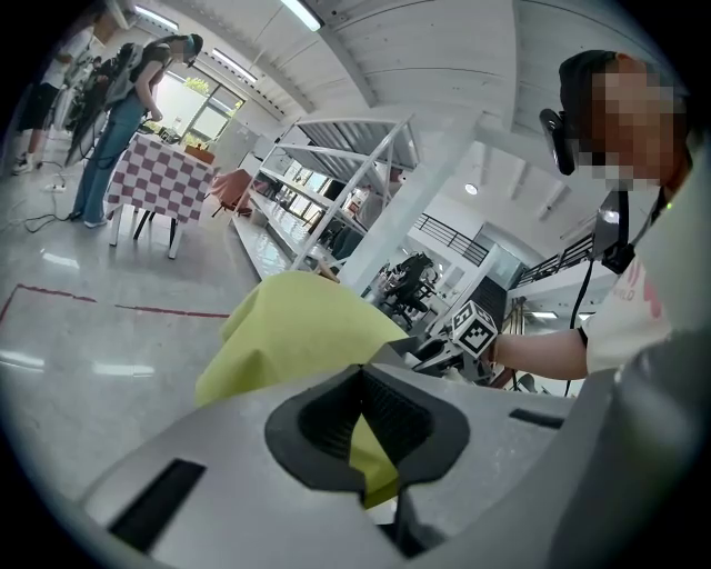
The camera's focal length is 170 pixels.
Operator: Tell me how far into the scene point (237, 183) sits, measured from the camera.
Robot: 2.013 m.
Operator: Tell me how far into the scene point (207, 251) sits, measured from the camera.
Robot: 1.380 m.
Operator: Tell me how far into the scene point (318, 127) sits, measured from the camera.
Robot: 1.668 m.
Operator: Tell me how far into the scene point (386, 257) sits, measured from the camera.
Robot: 1.525 m.
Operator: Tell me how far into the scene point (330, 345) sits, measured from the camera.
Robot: 0.304 m.
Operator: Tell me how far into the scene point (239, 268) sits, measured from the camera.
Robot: 1.545 m.
